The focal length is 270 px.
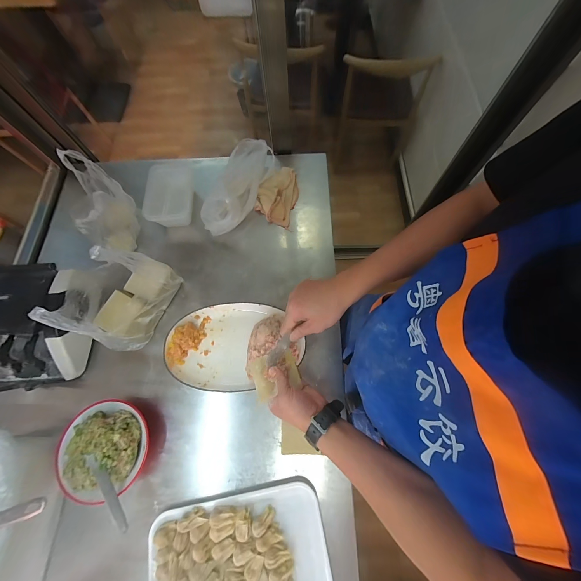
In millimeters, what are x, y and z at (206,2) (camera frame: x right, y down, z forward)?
(-160, -556, 501)

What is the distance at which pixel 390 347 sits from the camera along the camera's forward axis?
1.120 ft

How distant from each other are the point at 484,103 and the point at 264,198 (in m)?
1.824

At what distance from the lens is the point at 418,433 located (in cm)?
27.7

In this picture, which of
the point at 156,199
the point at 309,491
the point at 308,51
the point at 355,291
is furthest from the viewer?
the point at 308,51

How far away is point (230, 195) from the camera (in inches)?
28.50

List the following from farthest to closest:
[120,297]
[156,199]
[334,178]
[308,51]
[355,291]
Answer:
1. [334,178]
2. [308,51]
3. [156,199]
4. [120,297]
5. [355,291]

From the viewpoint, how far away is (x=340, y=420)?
0.419 metres

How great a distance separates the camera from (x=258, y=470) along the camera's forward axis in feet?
1.873

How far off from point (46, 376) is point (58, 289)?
0.200m

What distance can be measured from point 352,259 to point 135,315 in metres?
1.306

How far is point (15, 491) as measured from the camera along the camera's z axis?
16.69 inches

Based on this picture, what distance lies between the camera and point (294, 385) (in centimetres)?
47.5

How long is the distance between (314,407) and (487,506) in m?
0.246

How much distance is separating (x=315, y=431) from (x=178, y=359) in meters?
0.370

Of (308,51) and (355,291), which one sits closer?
(355,291)

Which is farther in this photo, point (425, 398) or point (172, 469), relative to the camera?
point (172, 469)

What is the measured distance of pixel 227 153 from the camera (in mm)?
2417

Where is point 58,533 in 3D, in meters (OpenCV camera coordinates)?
(-0.488, 0.512, 0.593)

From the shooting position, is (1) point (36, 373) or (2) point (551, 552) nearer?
(2) point (551, 552)

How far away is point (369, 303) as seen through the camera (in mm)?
527

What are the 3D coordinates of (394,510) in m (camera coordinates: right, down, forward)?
(0.124, 0.259, 0.321)

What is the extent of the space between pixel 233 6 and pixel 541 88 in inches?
29.47
